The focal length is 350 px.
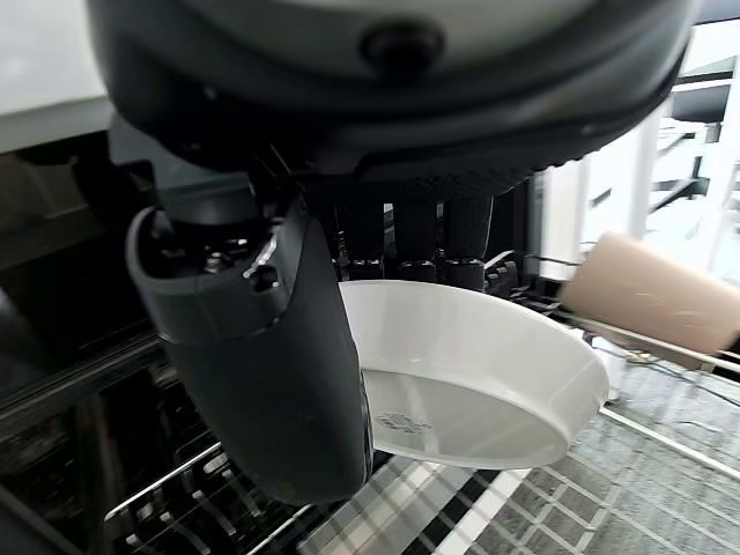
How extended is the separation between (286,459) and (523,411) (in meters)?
0.080

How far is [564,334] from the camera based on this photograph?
0.116m

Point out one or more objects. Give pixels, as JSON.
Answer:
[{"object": "white plate", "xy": [464, 382]}]

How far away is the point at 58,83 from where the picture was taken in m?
0.119

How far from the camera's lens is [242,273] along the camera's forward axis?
0.167 ft

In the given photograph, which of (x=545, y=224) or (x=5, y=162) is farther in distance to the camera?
(x=545, y=224)

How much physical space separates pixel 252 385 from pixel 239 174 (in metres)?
0.036

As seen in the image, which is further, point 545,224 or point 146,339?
point 545,224

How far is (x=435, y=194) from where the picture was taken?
0.274 feet

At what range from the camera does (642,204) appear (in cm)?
50.8

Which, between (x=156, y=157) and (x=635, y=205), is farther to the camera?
(x=635, y=205)

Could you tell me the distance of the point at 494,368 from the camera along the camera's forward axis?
10.8cm

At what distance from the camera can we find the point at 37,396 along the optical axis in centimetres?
14.9

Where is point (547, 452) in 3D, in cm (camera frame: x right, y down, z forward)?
(7.4, 6.8, 14.4)

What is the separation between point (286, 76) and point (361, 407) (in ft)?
0.221

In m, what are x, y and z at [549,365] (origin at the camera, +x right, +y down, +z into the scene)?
(0.059, 0.025, 0.114)

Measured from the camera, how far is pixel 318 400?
6.8 centimetres

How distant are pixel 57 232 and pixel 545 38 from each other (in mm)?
175
